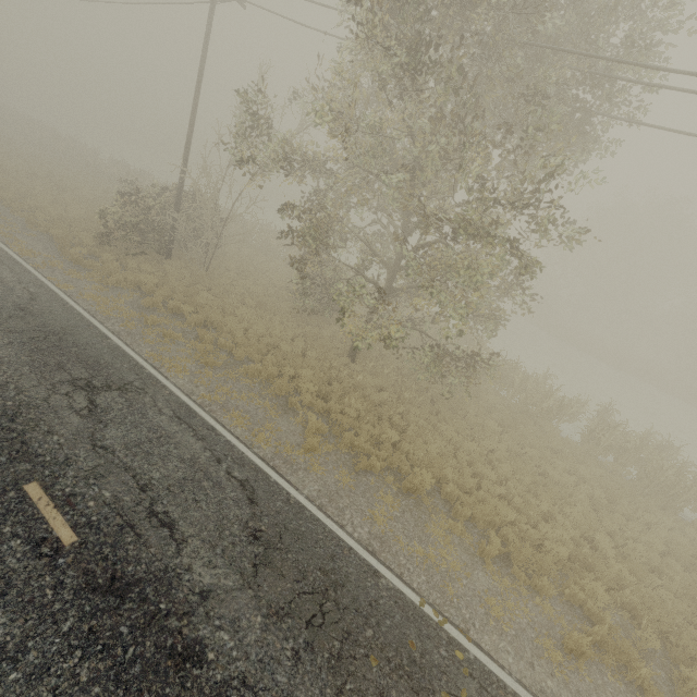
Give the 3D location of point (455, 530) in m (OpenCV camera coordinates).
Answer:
(2.67, 4.55, 8.69)

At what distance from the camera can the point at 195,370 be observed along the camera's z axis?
435 inches

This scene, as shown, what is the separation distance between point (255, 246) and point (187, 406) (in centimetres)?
1973

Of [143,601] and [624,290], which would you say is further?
[624,290]

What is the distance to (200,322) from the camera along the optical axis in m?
13.6

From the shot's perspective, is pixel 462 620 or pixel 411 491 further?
pixel 411 491

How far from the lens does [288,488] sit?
317 inches

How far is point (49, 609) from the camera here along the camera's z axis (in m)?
4.81

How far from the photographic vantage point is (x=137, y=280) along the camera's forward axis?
14.8m

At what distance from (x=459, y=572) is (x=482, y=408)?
8.22m

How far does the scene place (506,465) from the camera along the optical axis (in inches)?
461

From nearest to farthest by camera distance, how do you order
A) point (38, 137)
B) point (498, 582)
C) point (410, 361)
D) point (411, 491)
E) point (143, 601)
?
point (143, 601) → point (498, 582) → point (411, 491) → point (410, 361) → point (38, 137)

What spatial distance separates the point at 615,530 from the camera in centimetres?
1102

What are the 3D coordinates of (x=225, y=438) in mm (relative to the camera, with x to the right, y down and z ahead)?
(-3082, 2260, 8766)

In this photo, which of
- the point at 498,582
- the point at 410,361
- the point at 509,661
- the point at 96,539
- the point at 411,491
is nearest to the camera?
the point at 96,539

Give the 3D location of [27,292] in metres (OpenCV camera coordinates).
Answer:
(-10.44, -1.83, 11.34)

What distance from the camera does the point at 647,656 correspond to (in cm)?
759

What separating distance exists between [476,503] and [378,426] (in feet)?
11.3

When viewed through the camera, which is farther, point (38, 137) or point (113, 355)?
point (38, 137)

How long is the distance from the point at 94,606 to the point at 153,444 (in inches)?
128

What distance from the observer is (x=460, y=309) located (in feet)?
29.1

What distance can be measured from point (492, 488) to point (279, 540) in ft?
22.1
